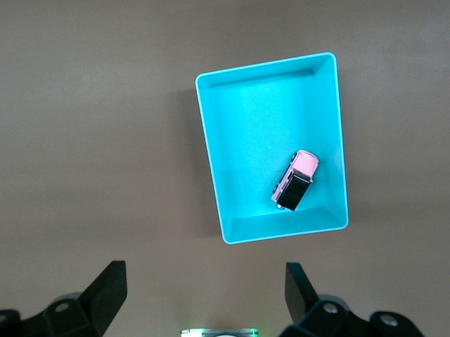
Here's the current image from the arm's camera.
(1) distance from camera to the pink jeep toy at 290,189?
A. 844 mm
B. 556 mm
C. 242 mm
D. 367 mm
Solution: B
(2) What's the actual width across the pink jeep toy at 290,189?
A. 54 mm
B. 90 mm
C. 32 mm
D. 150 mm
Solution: A
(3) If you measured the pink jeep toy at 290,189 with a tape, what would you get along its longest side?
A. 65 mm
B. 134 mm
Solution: B
